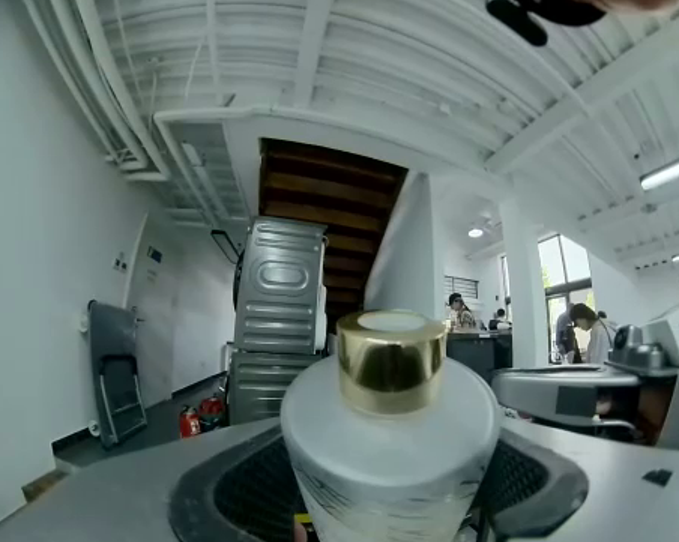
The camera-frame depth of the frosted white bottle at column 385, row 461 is 0.05 m.
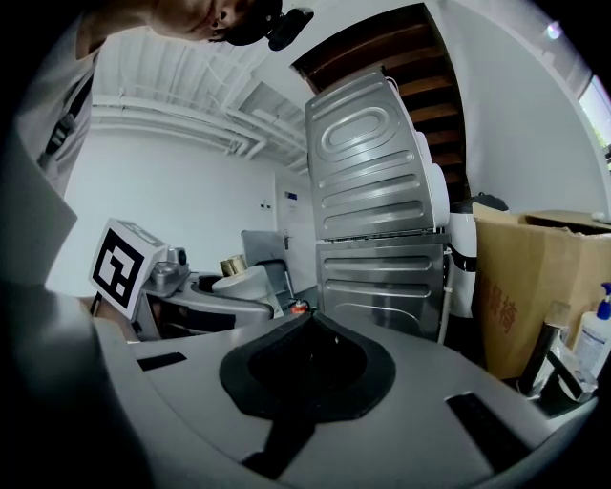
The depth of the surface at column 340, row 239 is 0.58 m.
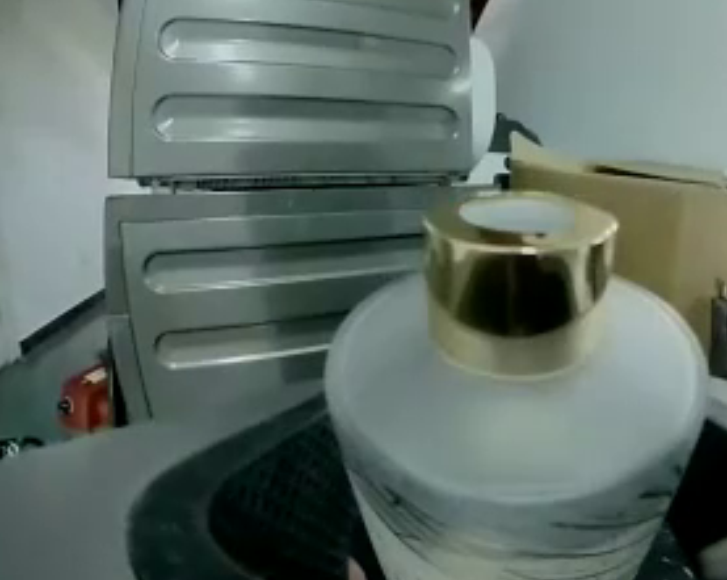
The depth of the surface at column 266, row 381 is 0.53 m.
